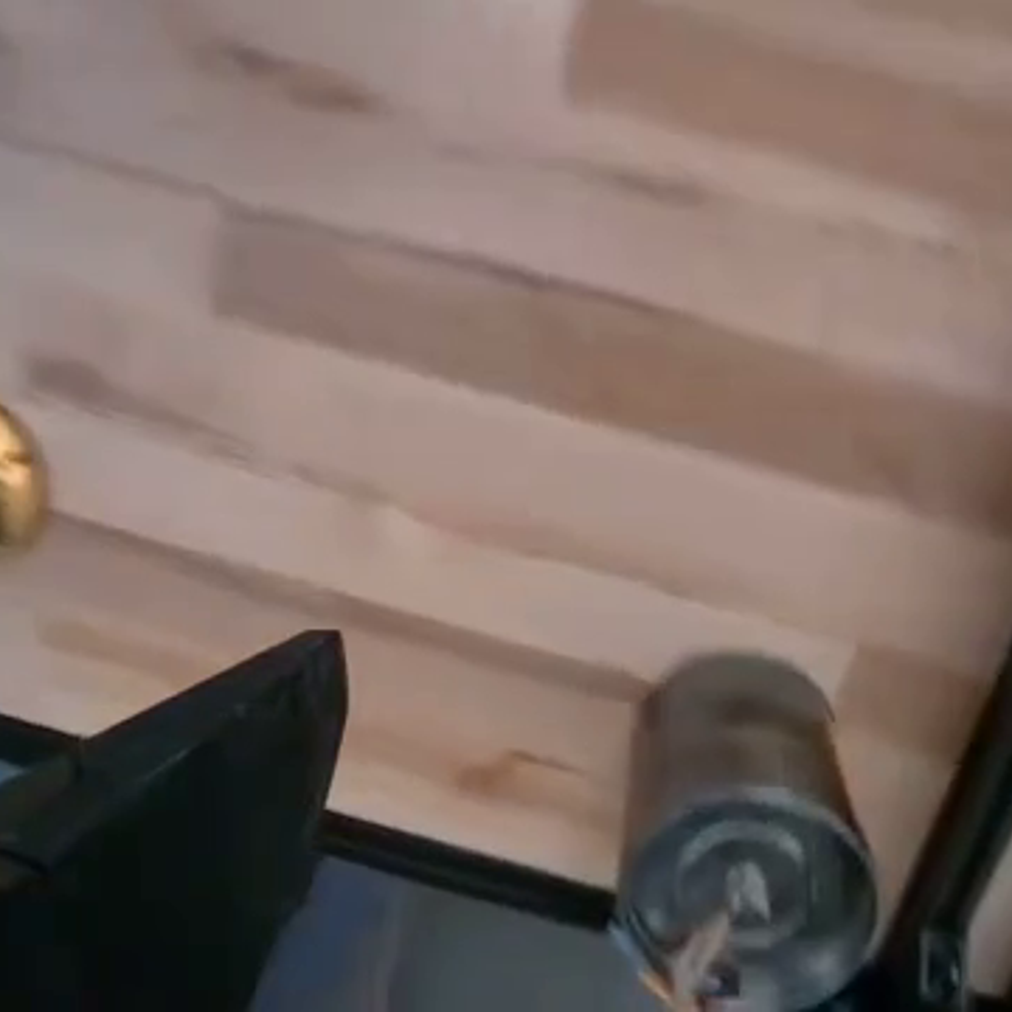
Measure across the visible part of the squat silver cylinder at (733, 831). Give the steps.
True size ~ 7.0 cm
Edges: (628, 821), (868, 846)
Size in pixels = sqrt((868 - 628)**2 + (846 - 821)**2) = 241 px
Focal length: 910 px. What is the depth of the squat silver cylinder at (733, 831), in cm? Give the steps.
Depth = focal length * true size / size in pixels = 910 * 7.0 / 241 = 26.4 cm
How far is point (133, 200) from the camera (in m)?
0.313
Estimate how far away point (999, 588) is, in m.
0.325
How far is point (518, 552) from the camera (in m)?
0.336
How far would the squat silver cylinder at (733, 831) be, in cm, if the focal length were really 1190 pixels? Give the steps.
Depth = focal length * true size / size in pixels = 1190 * 7.0 / 241 = 34.6 cm
